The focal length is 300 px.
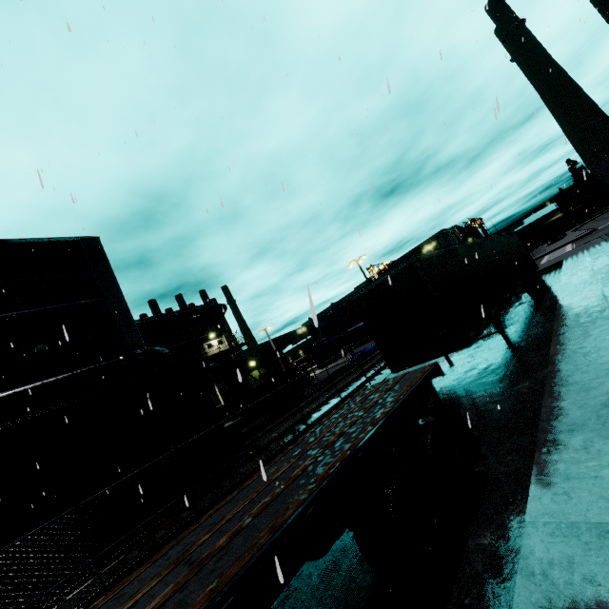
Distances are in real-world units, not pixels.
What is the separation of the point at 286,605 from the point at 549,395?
5.20 metres

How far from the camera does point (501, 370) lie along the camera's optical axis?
8758 mm

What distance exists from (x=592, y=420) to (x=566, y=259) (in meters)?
24.3

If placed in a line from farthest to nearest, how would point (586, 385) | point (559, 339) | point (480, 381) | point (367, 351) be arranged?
point (367, 351) → point (480, 381) → point (559, 339) → point (586, 385)

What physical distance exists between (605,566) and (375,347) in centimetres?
3155

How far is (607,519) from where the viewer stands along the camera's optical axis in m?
2.64

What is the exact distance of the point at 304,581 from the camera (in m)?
4.54

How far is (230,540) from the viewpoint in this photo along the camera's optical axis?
3123 mm

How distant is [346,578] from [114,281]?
62.4 ft

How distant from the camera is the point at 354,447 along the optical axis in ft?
12.6

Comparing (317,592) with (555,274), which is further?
(555,274)

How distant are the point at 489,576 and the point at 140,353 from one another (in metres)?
16.5

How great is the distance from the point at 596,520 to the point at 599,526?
7 cm

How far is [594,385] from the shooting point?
4.71 metres

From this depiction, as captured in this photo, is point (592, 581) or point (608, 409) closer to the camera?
point (592, 581)

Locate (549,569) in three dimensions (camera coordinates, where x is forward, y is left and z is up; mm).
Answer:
(2486, -2001, -2164)

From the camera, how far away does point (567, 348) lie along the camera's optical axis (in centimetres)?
659

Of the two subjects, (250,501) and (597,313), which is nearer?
(250,501)

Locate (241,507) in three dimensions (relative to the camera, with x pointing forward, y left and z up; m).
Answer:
(3.85, 0.80, -2.57)

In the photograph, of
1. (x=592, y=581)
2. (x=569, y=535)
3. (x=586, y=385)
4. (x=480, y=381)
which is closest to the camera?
(x=592, y=581)

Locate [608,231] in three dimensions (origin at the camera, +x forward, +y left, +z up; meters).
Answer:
(28.70, -28.66, 6.86)

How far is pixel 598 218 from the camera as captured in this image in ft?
222

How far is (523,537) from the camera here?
288 centimetres
